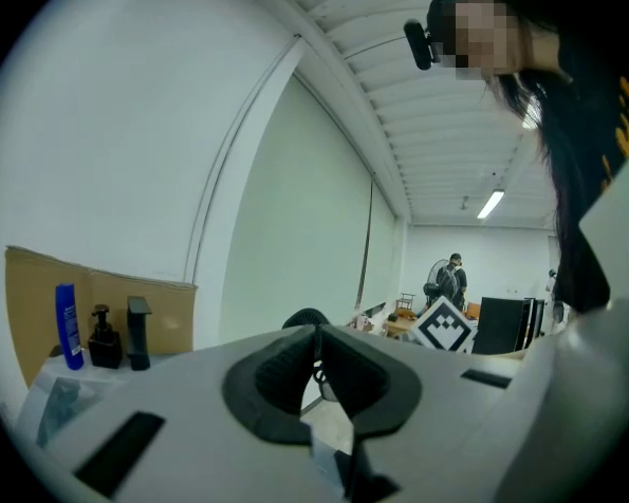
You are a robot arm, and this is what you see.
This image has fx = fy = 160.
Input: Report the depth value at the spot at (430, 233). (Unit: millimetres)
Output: 3361 millimetres
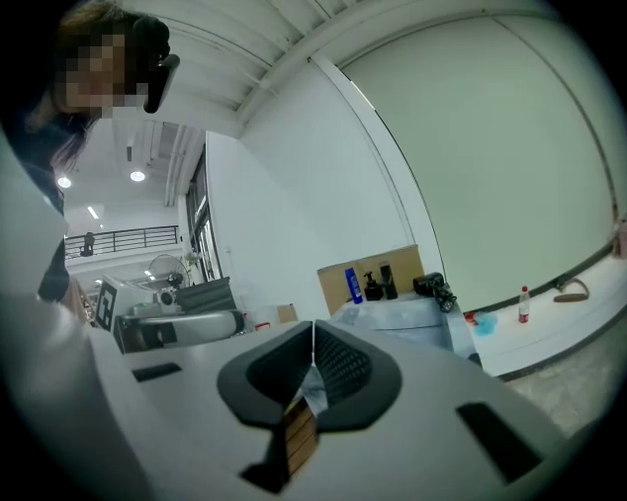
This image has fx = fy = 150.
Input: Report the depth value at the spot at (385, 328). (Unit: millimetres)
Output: 578 millimetres
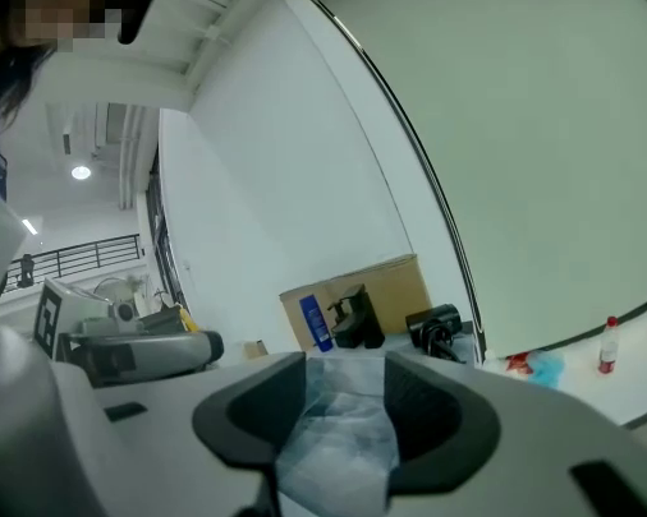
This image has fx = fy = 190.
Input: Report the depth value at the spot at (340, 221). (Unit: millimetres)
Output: 595 millimetres
